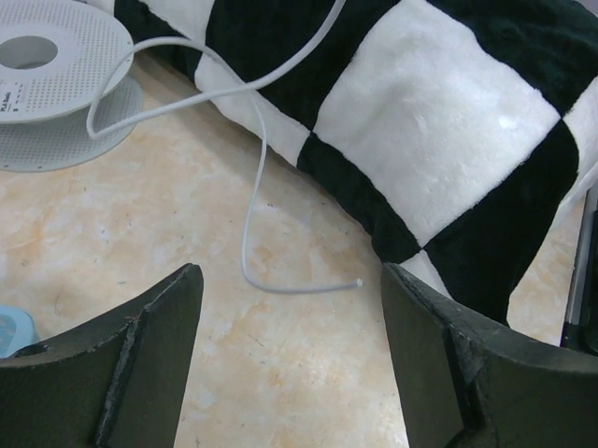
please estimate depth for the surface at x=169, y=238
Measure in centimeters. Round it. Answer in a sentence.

From where the picture was taken, the surface at x=169, y=238 is about 37 cm away.

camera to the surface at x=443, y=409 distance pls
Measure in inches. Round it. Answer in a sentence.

The distance from the camera to the surface at x=443, y=409 is 4 in.

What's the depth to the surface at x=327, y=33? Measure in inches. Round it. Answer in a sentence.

The surface at x=327, y=33 lies at roughly 13 in from the camera.

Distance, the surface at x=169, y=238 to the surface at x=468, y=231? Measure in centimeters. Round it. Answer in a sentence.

Taking depth into account, the surface at x=169, y=238 and the surface at x=468, y=231 are 25 cm apart.

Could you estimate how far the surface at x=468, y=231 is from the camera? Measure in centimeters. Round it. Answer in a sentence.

From the lens, the surface at x=468, y=231 is about 29 cm away.

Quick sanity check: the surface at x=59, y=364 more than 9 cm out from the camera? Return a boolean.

False

